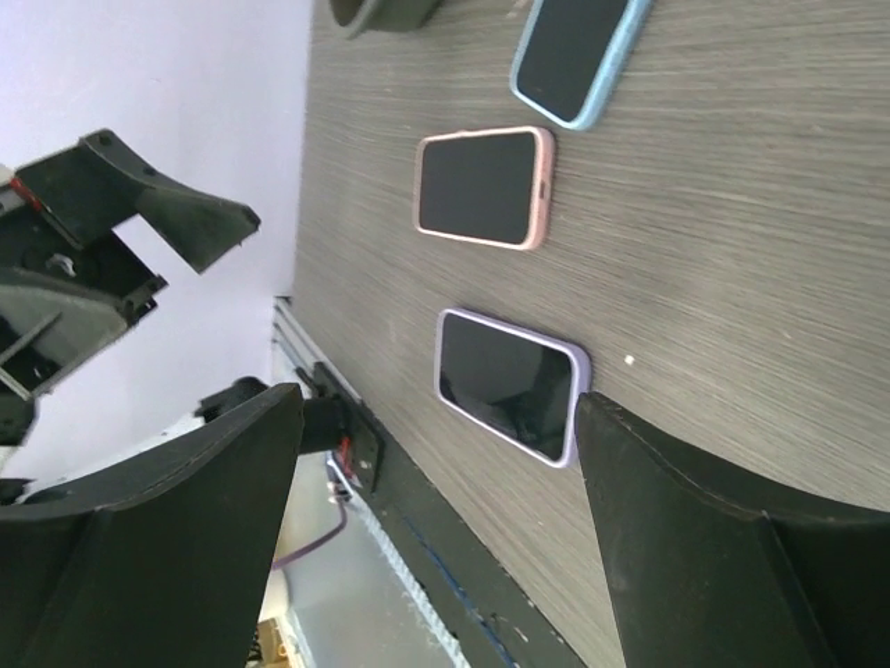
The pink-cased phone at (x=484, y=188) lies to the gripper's right.
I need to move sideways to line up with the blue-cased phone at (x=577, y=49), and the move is 73 mm right.
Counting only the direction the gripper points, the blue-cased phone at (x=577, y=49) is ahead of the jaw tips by 226 mm.
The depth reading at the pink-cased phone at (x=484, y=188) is 371 mm.
